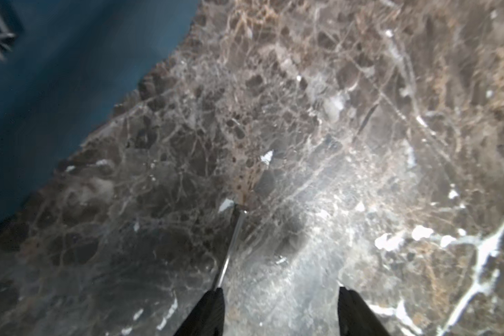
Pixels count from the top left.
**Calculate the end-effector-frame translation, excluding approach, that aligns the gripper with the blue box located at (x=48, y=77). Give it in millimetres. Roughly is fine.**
88 mm to the left, then 78 mm up

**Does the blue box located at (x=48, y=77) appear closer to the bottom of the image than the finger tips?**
no

